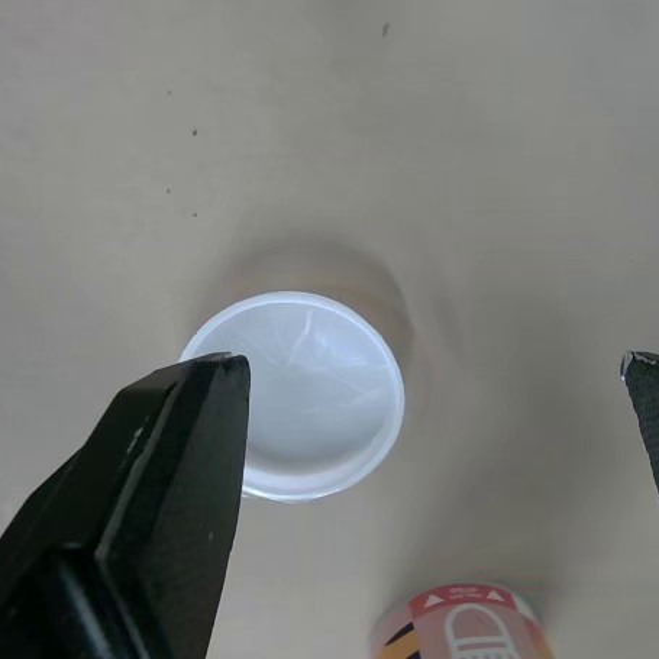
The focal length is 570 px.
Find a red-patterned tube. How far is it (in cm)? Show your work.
Location: (462, 623)
Edges: (381, 621), (539, 621)
Size in the image = 539 - 381 = 158 px
Physical size ≈ 4.7 cm
Distance = focal length × physical size / size in the image = 570 × 4.7 / 158 = 17.0 cm
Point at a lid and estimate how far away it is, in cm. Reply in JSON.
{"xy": [301, 396], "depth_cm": 14.3}
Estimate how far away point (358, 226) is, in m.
0.138
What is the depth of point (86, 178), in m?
0.129
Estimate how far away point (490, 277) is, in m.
0.141
